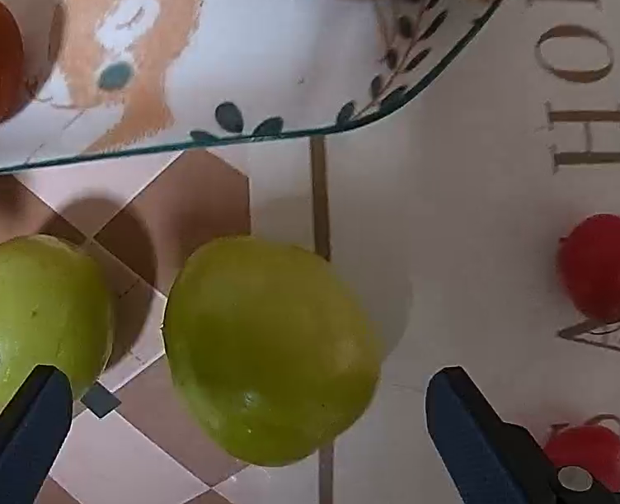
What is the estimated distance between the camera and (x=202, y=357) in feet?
0.377

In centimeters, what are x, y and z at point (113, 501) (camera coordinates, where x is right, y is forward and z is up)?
(-7.4, 17.2, -9.9)

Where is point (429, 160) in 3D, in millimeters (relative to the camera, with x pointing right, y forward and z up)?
(37, 150, 27)

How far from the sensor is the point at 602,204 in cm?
14.2

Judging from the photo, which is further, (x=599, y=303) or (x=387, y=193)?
(x=387, y=193)

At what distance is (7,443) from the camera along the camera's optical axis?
0.075 metres

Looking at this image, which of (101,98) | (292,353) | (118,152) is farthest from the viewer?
(101,98)

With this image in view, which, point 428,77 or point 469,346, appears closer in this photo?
point 428,77

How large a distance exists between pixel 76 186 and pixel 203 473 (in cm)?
11.4

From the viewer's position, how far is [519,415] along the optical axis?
14.8 centimetres

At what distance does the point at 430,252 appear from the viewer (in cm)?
15.1

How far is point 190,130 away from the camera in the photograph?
135 mm

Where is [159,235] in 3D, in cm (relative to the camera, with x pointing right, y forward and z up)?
(-5.0, 16.5, 0.5)

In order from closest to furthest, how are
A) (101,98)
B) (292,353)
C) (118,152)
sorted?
(292,353) < (118,152) < (101,98)

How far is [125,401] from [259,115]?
0.111 m

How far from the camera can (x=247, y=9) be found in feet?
0.489

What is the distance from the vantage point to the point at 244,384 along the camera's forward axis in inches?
4.34

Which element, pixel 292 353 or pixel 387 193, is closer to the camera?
pixel 292 353

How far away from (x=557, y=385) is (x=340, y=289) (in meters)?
0.083

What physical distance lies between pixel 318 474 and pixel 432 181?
10.1 centimetres

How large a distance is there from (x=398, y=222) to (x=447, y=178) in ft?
0.066

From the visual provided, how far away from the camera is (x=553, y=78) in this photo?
143 millimetres

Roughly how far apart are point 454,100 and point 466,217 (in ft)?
0.118
